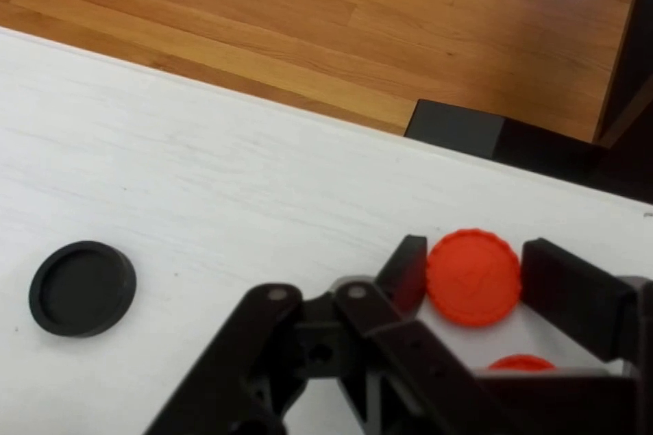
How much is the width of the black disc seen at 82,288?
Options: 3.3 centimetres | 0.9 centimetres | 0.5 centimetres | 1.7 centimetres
3.3 centimetres
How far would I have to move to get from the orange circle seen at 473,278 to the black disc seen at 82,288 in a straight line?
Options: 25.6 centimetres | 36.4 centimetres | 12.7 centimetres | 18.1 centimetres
12.7 centimetres
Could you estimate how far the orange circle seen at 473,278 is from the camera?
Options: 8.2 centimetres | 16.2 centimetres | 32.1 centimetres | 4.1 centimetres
16.2 centimetres
